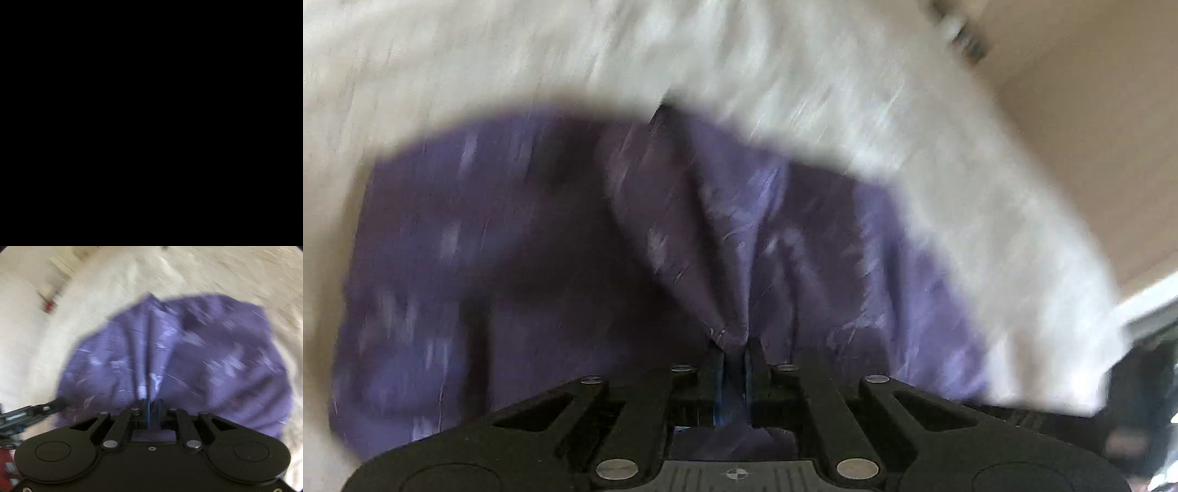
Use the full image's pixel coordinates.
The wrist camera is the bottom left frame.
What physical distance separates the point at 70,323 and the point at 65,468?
1.790 ft

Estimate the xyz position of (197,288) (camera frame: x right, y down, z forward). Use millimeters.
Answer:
(71, -140, 194)

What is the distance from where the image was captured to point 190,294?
19.8cm

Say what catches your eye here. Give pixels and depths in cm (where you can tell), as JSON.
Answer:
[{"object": "red sleeve", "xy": [7, 469]}, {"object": "white bedspread", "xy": [56, 352], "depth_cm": 43.1}]

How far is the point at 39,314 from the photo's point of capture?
1237 millimetres

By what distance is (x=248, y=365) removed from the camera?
0.416ft

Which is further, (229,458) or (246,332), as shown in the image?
(246,332)

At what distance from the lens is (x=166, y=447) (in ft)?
0.199

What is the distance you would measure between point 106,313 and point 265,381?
13.91 inches

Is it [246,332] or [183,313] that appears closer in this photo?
[246,332]

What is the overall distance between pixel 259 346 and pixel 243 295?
3.28 inches

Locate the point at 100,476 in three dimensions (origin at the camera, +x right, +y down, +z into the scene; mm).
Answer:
(-21, 39, 41)

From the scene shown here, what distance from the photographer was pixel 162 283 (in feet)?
0.804

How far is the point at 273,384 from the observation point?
10.8cm

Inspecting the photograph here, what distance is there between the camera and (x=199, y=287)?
19.3cm

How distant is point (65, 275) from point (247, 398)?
75.31 inches

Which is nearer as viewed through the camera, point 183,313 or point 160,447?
point 160,447

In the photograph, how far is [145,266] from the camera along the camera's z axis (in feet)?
1.030
